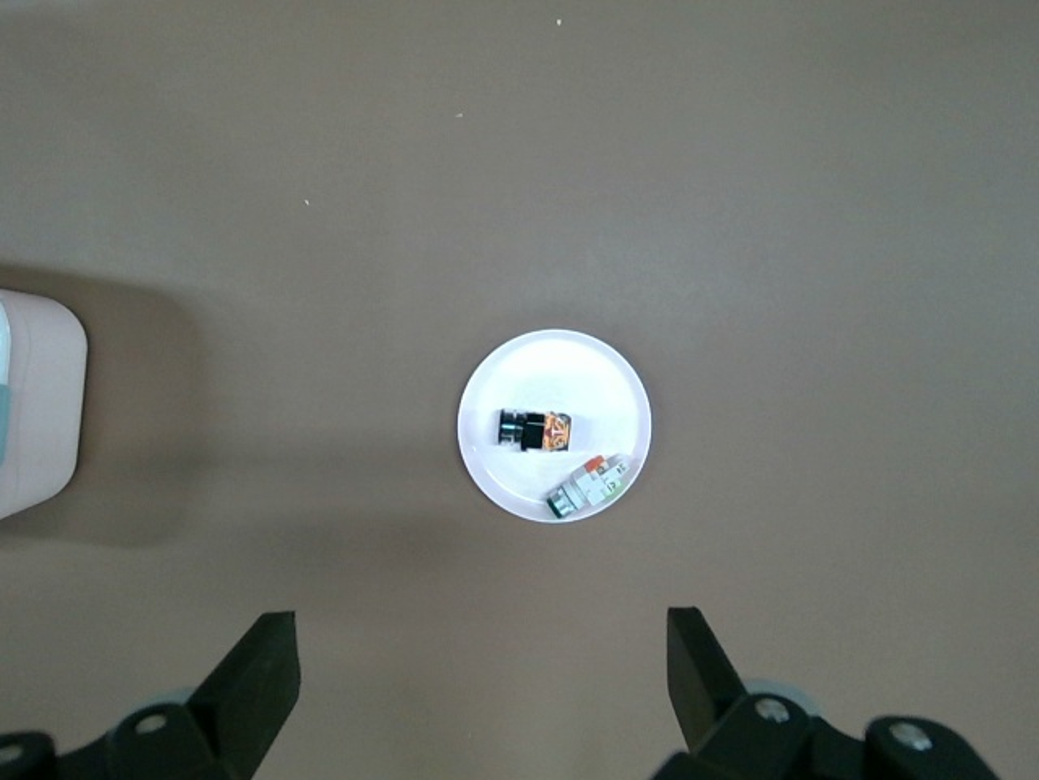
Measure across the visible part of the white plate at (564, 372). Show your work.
Physical span: about 18.3 cm
Edges: (554, 330), (554, 522)
Apparent span = 522 - 330 = 192 px
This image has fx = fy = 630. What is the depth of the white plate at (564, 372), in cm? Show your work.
Distance = focal length * physical span / apparent span = 630 * 18.3 / 192 = 60.0 cm
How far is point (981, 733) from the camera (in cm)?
63.6
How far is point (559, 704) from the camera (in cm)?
63.1
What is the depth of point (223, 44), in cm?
59.0
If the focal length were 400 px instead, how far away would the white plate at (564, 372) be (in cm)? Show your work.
Distance = focal length * physical span / apparent span = 400 * 18.3 / 192 = 38.1 cm
